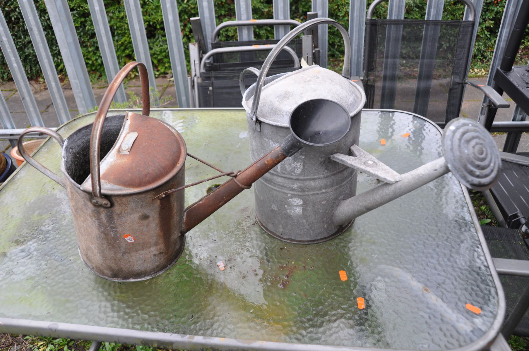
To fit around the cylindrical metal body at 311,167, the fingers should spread 22.4 centimetres.
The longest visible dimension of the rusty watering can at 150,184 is 57.9 centimetres.
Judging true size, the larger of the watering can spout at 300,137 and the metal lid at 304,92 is the watering can spout.
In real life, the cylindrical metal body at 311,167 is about 36.5 centimetres long.
